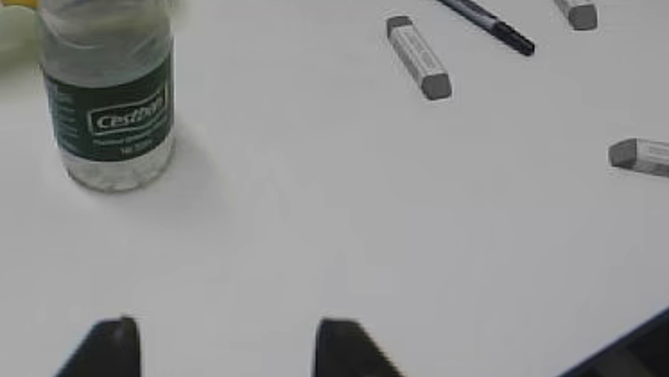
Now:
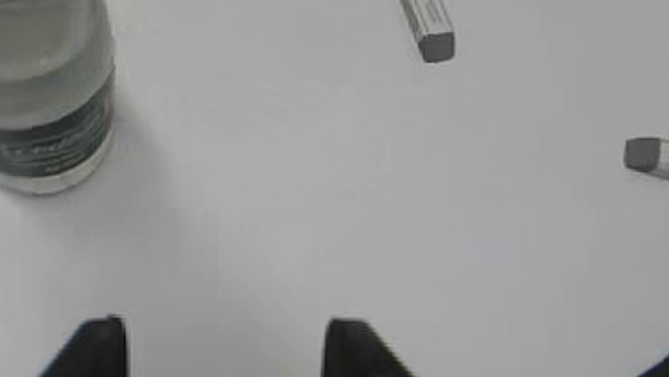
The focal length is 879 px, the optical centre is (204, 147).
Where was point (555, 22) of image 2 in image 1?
[533, 70]
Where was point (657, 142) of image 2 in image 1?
[635, 141]
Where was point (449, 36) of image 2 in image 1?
[444, 77]
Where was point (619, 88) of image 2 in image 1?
[595, 111]
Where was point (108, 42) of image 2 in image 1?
[166, 25]
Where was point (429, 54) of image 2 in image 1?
[430, 92]
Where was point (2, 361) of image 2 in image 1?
[80, 310]
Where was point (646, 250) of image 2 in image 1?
[639, 222]
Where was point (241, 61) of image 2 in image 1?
[274, 103]
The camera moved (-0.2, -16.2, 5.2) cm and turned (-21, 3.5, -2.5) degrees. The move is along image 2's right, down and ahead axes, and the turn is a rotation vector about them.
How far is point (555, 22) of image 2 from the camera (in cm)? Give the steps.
Match in image 1: (533, 70)
Lens distortion: small
Corrected for the turn = (533, 70) rotated by (21, -3.5, 2.5) degrees = (514, -261)
Parallax in y = -261 − 22 = -283 px
Pixels from centre = -261 − 147 = -408 px
Depth = (focal length × move down − pixels from centre × move ahead) ÷ parallax = (879 × (-16.2) − (-408) × 5.2) ÷ (-283) = (-14239.8 − (-2121.6)) ÷ (-283) = -12118.2 ÷ (-283) = 42.8 cm
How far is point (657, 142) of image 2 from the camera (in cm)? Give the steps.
Match in image 1: (635, 141)
Lens distortion: small
Corrected for the turn = (635, 141) rotated by (21, -3.5, 2.5) degrees = (604, -173)
Parallax in y = -173 − 142 = -315 px
Pixels from centre = -173 − 147 = -320 px
Depth = (focal length × move down − pixels from centre × move ahead) ÷ parallax = (879 × (-16.2) − (-320) × 5.2) ÷ (-315) = (-14239.8 − (-1664)) ÷ (-315) = -12575.8 ÷ (-315) = 39.9 cm
